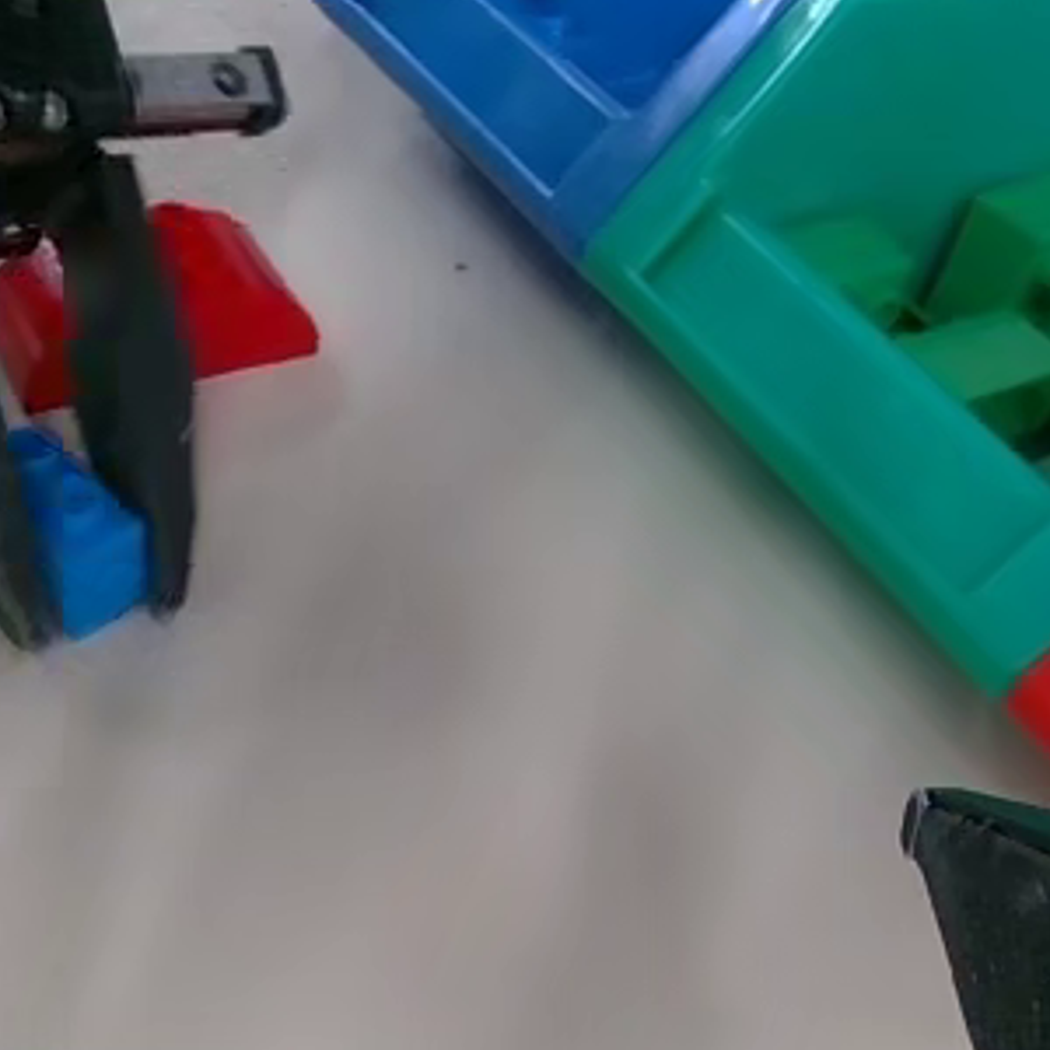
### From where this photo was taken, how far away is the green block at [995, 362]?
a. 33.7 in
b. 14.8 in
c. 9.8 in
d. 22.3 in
c.

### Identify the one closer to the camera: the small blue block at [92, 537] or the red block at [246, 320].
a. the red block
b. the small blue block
b.

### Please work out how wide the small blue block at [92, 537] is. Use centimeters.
1.5 cm.

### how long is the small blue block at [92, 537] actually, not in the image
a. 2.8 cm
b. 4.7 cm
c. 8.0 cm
a.

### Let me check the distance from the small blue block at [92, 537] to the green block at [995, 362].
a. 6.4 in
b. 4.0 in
a.

